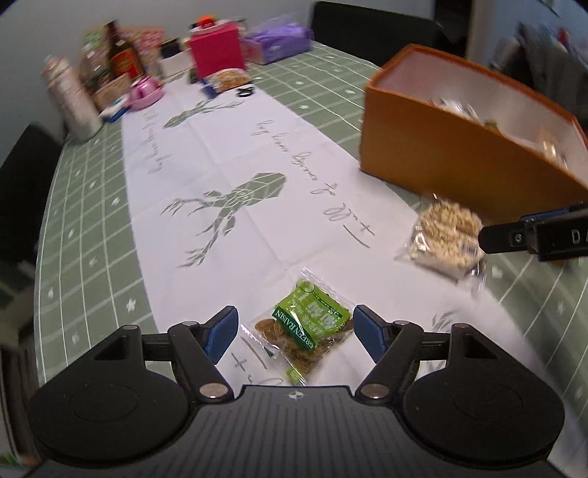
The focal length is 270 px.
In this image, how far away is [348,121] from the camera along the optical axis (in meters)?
0.386

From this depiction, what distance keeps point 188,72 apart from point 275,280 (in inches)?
27.27

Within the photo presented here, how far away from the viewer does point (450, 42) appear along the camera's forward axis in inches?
85.40

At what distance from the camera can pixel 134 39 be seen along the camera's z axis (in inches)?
20.92

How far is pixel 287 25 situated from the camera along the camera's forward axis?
538mm

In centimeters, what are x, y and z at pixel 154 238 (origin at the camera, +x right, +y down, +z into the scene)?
(-17.0, -0.8, 30.2)

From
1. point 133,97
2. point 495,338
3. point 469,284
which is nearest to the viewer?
point 495,338

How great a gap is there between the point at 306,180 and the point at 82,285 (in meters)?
0.323

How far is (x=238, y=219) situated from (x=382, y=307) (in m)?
0.178

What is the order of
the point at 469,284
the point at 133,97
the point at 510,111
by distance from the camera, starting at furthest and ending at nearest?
the point at 133,97 → the point at 510,111 → the point at 469,284

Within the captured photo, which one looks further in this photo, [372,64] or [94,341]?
[372,64]

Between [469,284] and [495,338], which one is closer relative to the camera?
[495,338]

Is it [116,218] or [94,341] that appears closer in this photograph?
[94,341]

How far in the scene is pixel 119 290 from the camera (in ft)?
0.878

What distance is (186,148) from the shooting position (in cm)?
39.4

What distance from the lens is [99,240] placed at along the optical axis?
1.029ft

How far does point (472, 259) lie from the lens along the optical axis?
220 millimetres

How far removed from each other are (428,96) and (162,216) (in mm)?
448

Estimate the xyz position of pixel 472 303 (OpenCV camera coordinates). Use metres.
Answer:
(0.171, 0.056, 0.219)

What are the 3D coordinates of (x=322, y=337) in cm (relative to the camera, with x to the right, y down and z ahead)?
(2.2, 7.0, 20.2)

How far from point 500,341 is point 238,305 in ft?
0.836

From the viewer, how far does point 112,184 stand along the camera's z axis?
0.376 meters

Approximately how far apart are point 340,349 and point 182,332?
0.519 feet
